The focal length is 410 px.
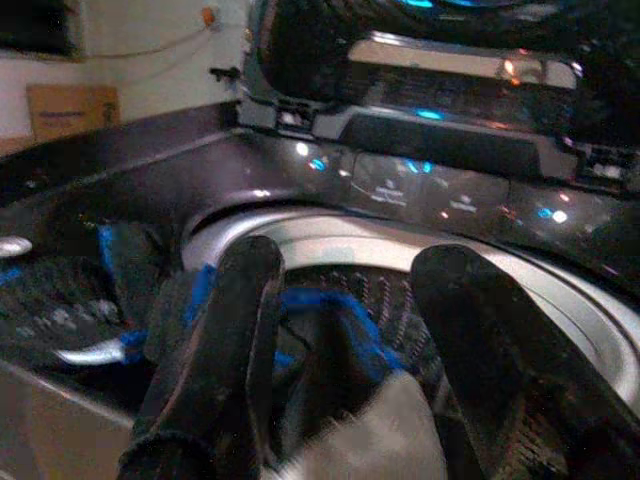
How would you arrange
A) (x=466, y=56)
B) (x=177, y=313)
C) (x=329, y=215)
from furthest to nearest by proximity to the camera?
(x=329, y=215)
(x=466, y=56)
(x=177, y=313)

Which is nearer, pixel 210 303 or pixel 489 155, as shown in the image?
pixel 210 303

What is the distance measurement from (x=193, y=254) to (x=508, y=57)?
1.190 feet

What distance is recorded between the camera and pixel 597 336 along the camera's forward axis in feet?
1.308

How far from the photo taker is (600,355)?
389mm

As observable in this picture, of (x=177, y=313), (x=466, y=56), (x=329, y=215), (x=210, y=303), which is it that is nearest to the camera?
(x=210, y=303)

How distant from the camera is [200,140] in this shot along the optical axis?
432 mm

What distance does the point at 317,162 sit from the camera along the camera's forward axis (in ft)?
1.597

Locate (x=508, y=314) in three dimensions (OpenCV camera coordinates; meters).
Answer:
(0.031, 0.013, 0.067)

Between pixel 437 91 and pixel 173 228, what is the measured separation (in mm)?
308

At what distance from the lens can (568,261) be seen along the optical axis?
1.408ft

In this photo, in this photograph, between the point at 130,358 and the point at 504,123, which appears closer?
the point at 130,358

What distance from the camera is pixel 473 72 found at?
1.368 feet

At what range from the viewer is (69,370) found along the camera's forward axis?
0.151 meters

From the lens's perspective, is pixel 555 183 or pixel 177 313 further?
pixel 555 183

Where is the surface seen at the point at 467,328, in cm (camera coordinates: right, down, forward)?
(2.7, 1.7, 7.4)

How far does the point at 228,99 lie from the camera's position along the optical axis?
0.494m

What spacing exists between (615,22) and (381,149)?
23.4 cm

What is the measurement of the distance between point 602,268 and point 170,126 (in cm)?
45.4

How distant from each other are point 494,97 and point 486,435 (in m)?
0.422

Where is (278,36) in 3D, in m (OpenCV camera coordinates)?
(-0.046, -0.217, 0.442)

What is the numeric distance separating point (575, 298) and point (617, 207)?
0.331 feet

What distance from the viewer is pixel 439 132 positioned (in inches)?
17.34
